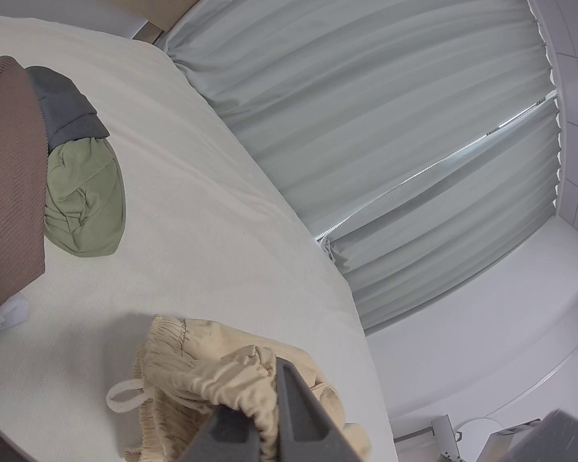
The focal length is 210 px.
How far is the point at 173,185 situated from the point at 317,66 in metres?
0.962

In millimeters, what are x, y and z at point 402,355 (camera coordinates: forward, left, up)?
(1695, -1132, -1165)

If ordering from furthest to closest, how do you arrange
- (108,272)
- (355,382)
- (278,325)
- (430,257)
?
(430,257) → (355,382) → (278,325) → (108,272)

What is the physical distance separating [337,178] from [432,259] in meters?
1.105

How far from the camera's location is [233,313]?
0.297 m

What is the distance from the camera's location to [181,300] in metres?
0.227

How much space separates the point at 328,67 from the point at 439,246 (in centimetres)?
149.5

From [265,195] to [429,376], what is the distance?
2.127 m

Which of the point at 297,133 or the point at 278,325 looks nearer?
the point at 278,325

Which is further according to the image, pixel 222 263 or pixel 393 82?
pixel 393 82

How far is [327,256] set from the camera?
1435mm

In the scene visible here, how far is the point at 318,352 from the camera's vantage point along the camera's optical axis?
0.485 meters

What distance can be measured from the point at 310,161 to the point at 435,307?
1.858 meters

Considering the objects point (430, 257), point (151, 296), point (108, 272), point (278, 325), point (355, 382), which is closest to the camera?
point (108, 272)

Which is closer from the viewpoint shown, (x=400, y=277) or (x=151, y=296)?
(x=151, y=296)

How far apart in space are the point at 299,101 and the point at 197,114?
1.734 ft

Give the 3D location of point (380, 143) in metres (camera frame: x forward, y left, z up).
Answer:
(1.090, -0.505, 0.487)

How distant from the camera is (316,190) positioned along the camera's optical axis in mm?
1234

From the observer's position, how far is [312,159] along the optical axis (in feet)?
3.718

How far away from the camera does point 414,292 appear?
1.726m

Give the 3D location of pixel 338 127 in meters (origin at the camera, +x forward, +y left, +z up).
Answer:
(1.043, -0.263, 0.542)

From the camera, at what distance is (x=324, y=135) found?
1064mm

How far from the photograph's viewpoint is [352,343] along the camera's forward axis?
834mm
